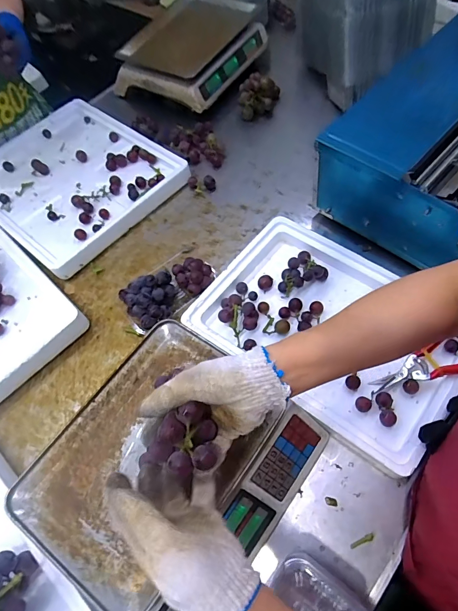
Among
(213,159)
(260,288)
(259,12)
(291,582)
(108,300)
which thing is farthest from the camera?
(259,12)

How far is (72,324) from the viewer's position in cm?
70.4

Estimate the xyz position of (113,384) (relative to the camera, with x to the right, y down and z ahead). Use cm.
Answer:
(-16.6, 12.1, 53.3)

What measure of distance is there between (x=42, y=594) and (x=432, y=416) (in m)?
0.62

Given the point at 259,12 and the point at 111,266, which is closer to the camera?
the point at 111,266

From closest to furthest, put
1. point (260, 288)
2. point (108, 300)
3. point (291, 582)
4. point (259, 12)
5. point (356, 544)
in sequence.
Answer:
1. point (291, 582)
2. point (356, 544)
3. point (260, 288)
4. point (108, 300)
5. point (259, 12)

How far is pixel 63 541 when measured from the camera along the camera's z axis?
43.6 centimetres

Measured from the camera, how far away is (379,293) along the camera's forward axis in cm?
34.6

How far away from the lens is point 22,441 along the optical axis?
2.090ft

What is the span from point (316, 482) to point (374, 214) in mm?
480

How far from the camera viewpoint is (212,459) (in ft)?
1.06

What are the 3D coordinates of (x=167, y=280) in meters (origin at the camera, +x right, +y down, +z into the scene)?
(-0.110, -0.040, 0.700)

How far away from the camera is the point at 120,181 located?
93.4 cm

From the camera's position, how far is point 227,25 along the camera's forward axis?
102.8 centimetres

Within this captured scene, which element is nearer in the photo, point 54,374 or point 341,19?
point 54,374

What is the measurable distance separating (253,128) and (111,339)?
0.66m

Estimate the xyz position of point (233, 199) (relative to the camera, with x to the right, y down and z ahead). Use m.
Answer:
(0.017, -0.233, 0.864)

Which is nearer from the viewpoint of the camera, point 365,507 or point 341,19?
point 365,507

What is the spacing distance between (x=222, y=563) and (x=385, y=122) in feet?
2.50

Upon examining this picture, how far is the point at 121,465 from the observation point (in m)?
0.47

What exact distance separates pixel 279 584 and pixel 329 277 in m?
0.52

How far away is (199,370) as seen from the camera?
0.32m

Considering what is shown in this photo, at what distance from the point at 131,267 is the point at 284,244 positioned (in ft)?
1.09
